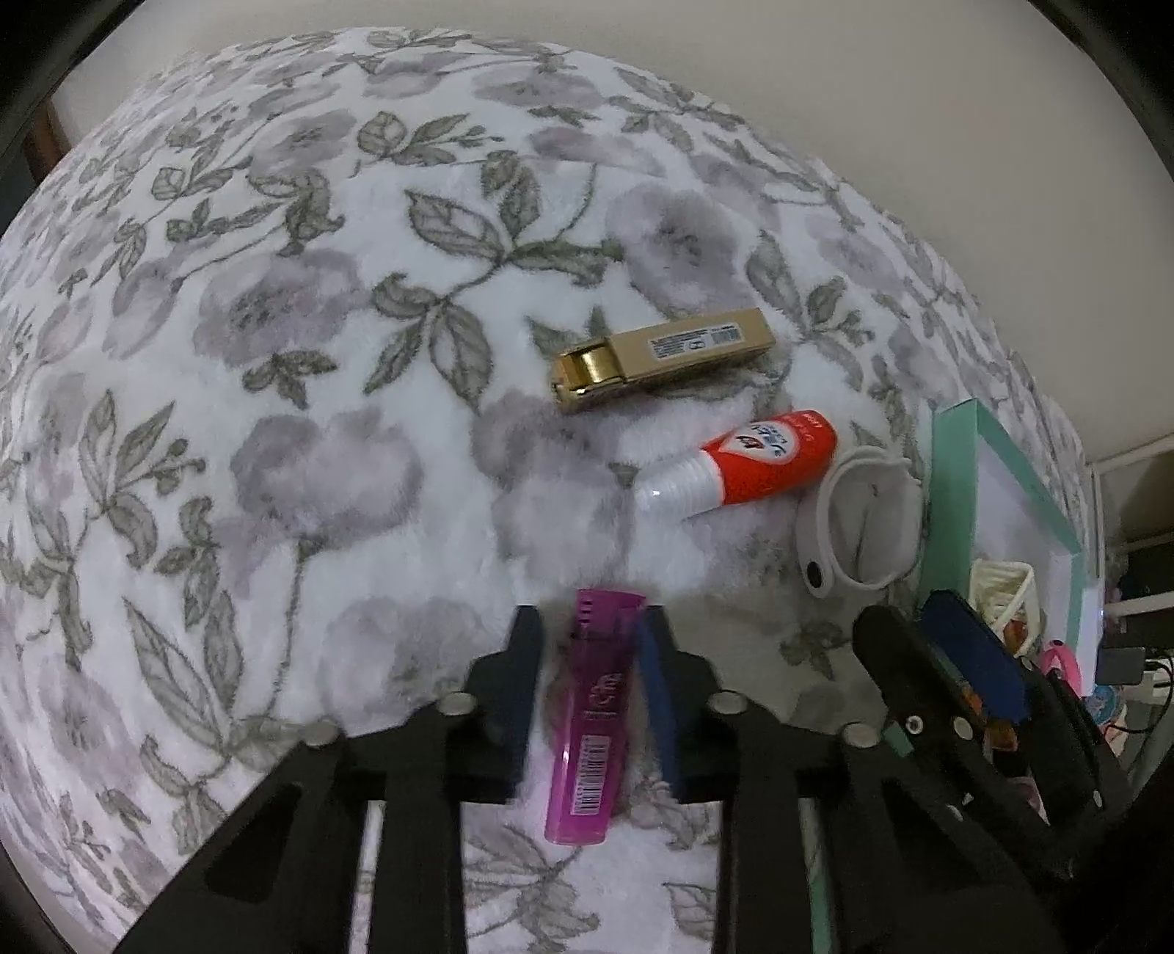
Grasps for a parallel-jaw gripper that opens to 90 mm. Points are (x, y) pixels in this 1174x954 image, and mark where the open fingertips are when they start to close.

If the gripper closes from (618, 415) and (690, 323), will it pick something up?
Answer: No

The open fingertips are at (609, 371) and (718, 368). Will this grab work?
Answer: No

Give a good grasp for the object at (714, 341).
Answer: [[639, 317], [687, 412]]

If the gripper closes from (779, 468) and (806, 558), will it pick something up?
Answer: No

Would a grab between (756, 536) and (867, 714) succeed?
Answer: No

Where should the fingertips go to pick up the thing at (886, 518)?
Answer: [[806, 637], [850, 418]]

